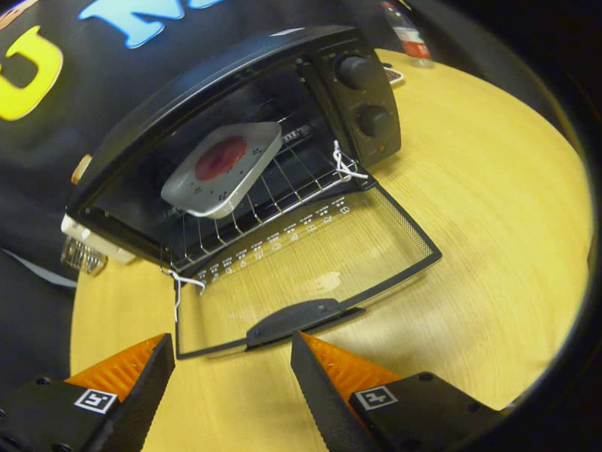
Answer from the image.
<question>which of the point at column 138, row 305 and the point at column 139, row 369 does the camera see from farther away
Tell me briefly.</question>
<answer>I think the point at column 138, row 305.</answer>
<question>How far is the point at column 391, row 272 from the point at column 44, row 270, in inches? Round it. Tell me briefly.</question>
<answer>Best guess: 45 in.</answer>
<question>Could you estimate how far the point at column 217, row 81 is from the camera, in inches? Round it. Tell me briefly.</question>
<answer>Its depth is about 6 in.</answer>
